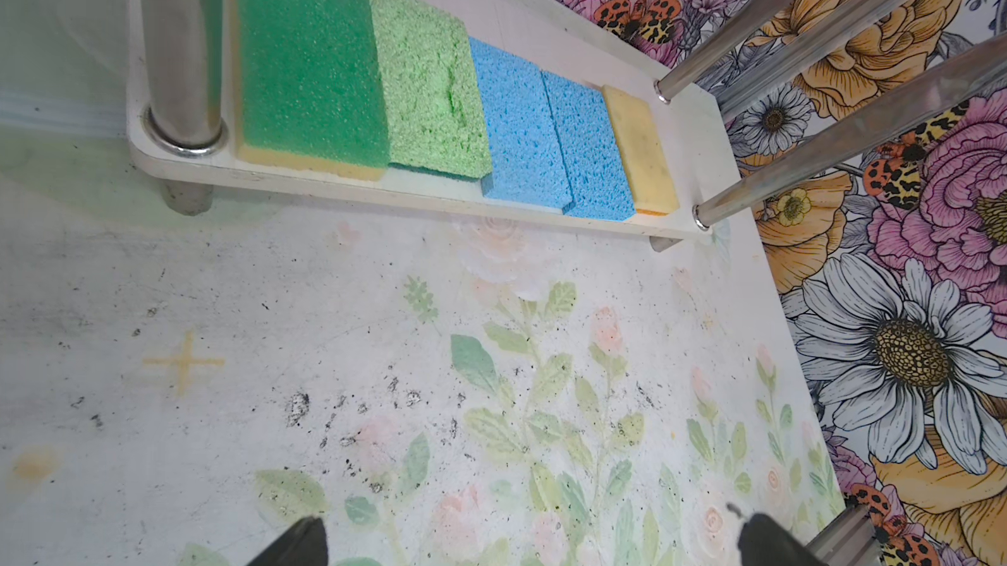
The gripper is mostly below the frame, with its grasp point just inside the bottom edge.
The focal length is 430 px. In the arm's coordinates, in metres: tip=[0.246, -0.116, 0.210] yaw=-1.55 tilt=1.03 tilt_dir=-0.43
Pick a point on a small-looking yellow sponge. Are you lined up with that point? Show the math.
Small-looking yellow sponge: at (637, 139)
Spot straight below the gripper: (325, 523)
Offset right in the image ≈ 0.205 m
Offset up in the image ≈ 0.307 m
Image right, in the arm's axes = (cos(yaw), sin(yaw)) = (cos(-1.55), sin(-1.55)) = (0.021, -1.000)
Image up, in the arm's axes = (-sin(yaw), cos(yaw)) = (1.000, 0.021)
Move = offset right × image right + offset up × image up = 0.205 × (0.021, -1.000) + 0.307 × (1.000, 0.021) = (0.311, -0.199) m
New position = tip + move = (0.246, -0.116) + (0.311, -0.199) = (0.557, -0.315) m
Distance to move = √(0.311² + (-0.199)²) = 0.369 m
Lined up (within 0.02 m)? 0.369 ≥ 0.02, so no
